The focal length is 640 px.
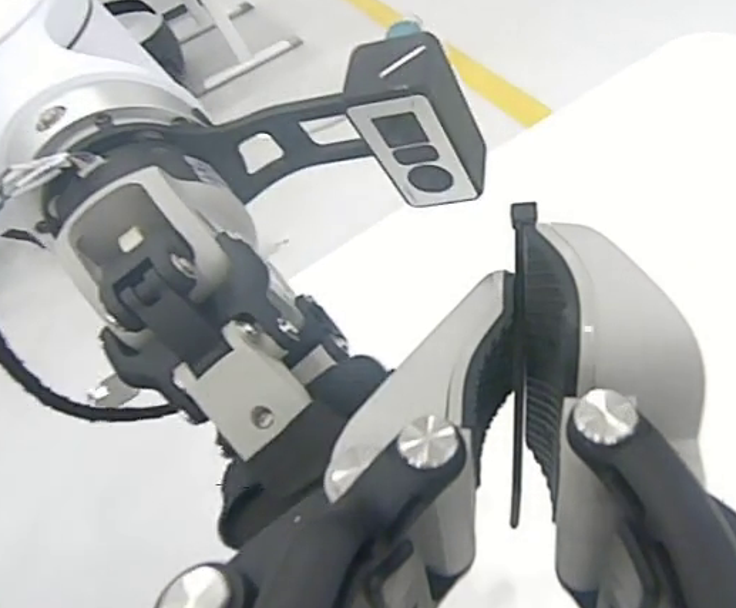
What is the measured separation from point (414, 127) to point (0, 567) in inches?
61.84

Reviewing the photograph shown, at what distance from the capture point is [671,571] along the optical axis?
64 mm

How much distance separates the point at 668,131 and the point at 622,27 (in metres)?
1.645

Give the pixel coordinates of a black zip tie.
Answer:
(520, 399)

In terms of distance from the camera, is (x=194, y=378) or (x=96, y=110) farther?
(x=96, y=110)

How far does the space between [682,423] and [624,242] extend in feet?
1.321

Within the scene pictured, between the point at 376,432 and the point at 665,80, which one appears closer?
the point at 376,432

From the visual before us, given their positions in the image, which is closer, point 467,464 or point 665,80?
point 467,464

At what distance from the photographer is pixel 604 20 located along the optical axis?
6.386 feet

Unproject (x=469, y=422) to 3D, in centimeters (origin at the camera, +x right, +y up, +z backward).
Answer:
(1.6, -1.7, -9.4)

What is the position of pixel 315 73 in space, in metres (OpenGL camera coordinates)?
(-0.171, 0.889, -2.480)

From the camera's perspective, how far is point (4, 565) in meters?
1.506

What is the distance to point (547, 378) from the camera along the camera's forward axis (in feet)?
0.338

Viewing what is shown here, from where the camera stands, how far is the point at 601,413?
0.082 metres

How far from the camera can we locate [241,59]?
2711mm

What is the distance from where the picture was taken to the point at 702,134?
494 millimetres

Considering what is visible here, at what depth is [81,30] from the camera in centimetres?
30.1

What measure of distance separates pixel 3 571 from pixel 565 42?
197.8 centimetres
